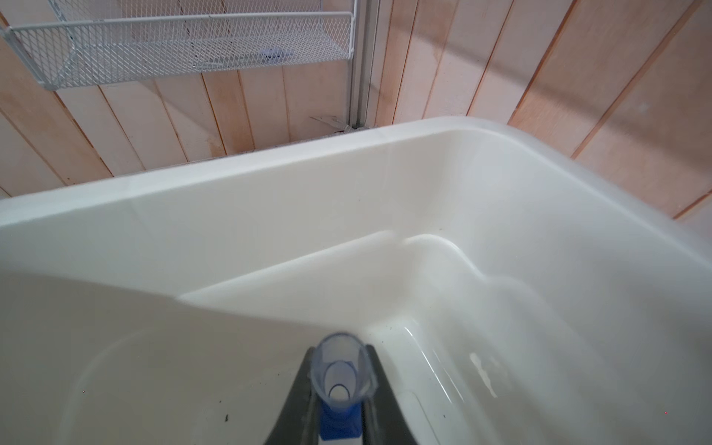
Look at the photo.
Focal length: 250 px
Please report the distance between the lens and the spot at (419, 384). 193 millimetres
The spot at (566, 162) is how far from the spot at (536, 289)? 54 millimetres
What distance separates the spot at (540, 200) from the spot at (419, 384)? 157 millimetres
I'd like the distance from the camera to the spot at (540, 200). 106 millimetres
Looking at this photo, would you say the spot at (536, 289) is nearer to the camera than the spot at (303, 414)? No
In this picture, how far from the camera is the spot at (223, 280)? 122 millimetres
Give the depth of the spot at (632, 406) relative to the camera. 91 millimetres
